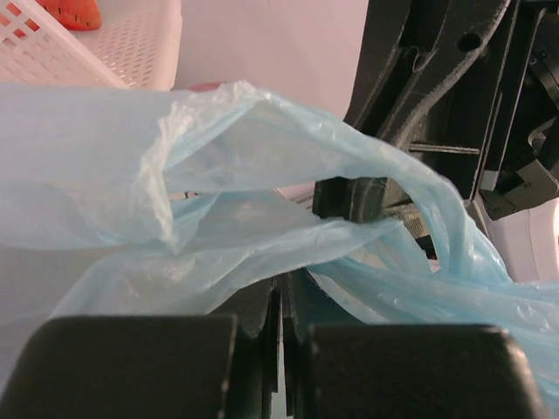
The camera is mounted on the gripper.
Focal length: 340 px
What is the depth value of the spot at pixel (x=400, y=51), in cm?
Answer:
13.1 cm
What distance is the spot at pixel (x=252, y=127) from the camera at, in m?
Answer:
0.103 m
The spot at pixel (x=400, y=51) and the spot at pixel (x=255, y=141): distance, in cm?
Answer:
7.2 cm
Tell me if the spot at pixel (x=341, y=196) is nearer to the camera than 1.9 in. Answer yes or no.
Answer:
No
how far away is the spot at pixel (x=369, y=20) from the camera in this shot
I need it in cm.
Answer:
14.3 cm
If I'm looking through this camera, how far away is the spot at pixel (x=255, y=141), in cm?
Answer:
10.5 cm
